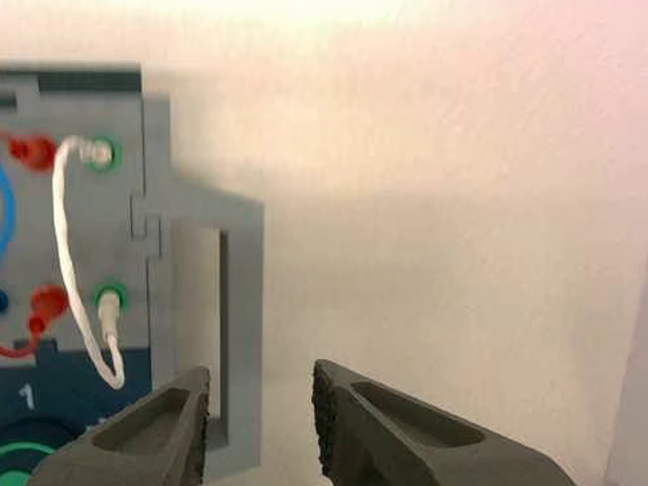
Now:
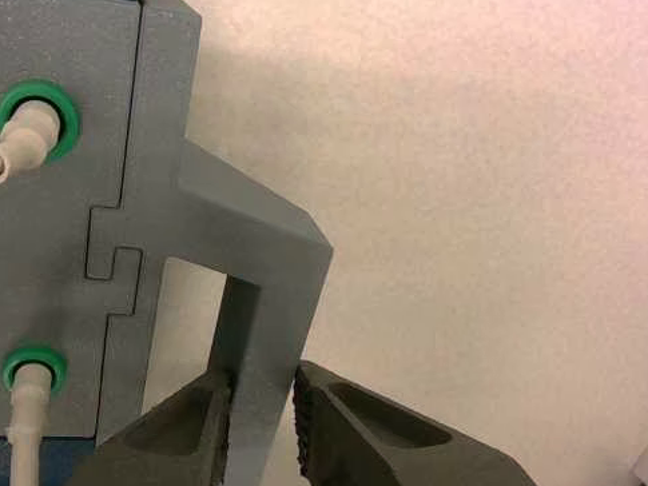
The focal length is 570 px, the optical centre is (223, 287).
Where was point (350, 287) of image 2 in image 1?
[292, 311]
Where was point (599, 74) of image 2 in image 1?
[426, 141]
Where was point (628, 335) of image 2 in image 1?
[539, 338]
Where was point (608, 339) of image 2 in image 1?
[523, 343]
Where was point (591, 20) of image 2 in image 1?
[407, 110]
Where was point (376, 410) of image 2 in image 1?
on the gripper
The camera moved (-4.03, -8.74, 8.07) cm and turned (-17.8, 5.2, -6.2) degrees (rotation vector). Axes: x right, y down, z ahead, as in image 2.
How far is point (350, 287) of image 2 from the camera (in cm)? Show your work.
In image 1: (292, 311)
Lens distortion: small
With the camera's turn undone = (292, 311) rotated by (17.8, -5.2, 6.2) degrees = (248, 136)
Parallax in y = 136 - 287 = -151 px
Pixels from centre = 136 - 287 = -151 px
Depth = (focal length · move down - pixels from centre · move ahead) / parallax = (570 · (-8.74) - (-151) · 8.07) / (-151) = (-4981.8 - (-1218.57)) / (-151) = -3763.23 / (-151) = 24.9 cm
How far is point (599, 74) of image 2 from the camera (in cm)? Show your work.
In image 1: (426, 141)
Lens distortion: small
With the camera's turn undone = (426, 141) rotated by (17.8, -5.2, 6.2) degrees = (418, -39)
Parallax in x = 418 - 599 = -181 px
Pixels from centre = 418 - 223 = 195 px
Depth = (focal length · move right - pixels from centre · move ahead) / parallax = (570 · (-4.03) - 195 · 8.07) / (-181) = (-2297.1 - 1573.65) / (-181) = -3870.75 / (-181) = 21.4 cm
